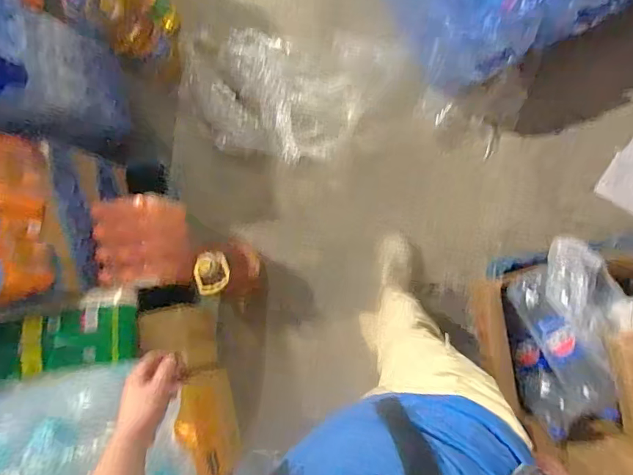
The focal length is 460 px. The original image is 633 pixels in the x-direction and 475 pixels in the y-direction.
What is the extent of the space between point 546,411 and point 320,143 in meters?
1.013

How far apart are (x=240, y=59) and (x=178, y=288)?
0.776 m

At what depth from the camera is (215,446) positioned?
118.0 cm

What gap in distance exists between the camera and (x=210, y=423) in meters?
1.205

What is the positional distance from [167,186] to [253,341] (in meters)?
0.570

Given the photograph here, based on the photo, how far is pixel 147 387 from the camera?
0.645 metres

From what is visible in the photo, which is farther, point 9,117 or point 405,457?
point 9,117

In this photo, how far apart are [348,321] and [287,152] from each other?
590mm

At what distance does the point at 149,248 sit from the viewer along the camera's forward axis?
124.4 cm

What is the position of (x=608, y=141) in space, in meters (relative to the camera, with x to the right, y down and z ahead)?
(0.897, -0.295, 1.381)

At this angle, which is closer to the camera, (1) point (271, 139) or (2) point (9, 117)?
(2) point (9, 117)

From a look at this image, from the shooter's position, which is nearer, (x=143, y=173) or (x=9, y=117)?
(x=9, y=117)

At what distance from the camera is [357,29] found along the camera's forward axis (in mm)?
1613

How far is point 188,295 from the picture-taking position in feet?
4.383

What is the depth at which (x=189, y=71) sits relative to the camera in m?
1.581

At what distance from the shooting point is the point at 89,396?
2.958 ft

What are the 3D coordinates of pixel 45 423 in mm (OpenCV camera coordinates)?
(-477, 328, 822)

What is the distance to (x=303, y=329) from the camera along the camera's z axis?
151.9 centimetres

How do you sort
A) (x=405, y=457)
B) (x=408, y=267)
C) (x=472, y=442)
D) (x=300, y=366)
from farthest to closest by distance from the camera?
(x=300, y=366), (x=408, y=267), (x=472, y=442), (x=405, y=457)

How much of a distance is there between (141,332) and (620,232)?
1.476 m

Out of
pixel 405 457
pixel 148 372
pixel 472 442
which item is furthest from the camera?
pixel 148 372

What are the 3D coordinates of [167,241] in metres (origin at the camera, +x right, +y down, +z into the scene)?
(-0.413, 0.010, 1.290)

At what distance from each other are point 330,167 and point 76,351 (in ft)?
2.969
